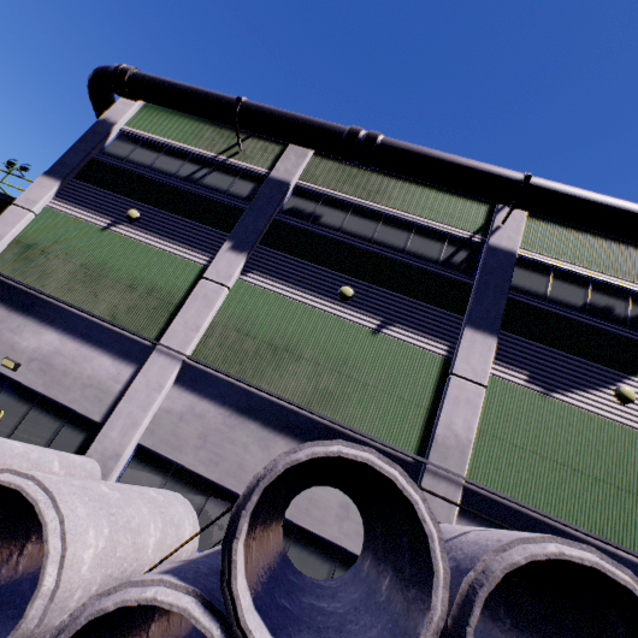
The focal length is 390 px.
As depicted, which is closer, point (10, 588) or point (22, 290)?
point (10, 588)

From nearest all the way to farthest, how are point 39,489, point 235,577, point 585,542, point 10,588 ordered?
point 235,577, point 39,489, point 10,588, point 585,542

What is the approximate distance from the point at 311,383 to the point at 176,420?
3.80 metres

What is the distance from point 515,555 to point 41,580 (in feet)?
15.3

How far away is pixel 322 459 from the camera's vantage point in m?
4.09

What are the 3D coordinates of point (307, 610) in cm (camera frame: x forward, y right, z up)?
(534, -17, -395)

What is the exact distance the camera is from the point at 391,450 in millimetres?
10114

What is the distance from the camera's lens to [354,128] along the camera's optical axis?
12.9 metres

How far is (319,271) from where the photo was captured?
12489mm

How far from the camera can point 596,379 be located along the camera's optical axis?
1104 centimetres

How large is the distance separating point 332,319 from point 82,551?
8404mm

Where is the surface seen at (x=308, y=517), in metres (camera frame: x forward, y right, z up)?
(9.42, -0.28, -4.75)

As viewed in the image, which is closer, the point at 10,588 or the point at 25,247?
the point at 10,588

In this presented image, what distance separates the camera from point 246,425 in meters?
10.3

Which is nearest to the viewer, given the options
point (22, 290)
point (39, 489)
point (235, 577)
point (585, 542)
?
point (235, 577)

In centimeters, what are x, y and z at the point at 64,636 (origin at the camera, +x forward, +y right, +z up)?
(323, -215, -266)

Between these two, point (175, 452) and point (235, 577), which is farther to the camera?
point (175, 452)

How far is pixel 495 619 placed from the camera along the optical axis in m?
6.52

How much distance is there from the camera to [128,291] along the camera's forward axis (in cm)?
1207

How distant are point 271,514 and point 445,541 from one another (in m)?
2.45

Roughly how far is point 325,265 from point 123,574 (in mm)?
9443

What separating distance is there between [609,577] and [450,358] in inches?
310

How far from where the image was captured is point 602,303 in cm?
1223
